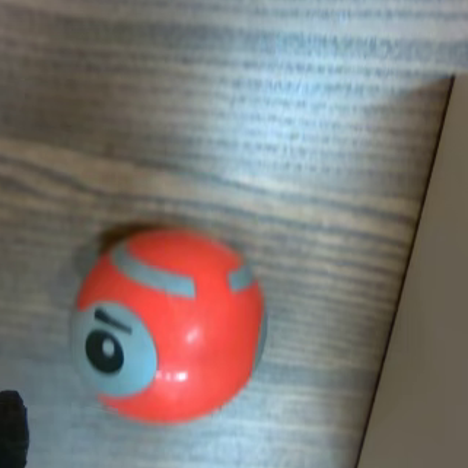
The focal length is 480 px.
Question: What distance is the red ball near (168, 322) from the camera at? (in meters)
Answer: 0.121 m

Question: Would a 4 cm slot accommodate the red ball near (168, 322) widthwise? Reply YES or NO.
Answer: NO

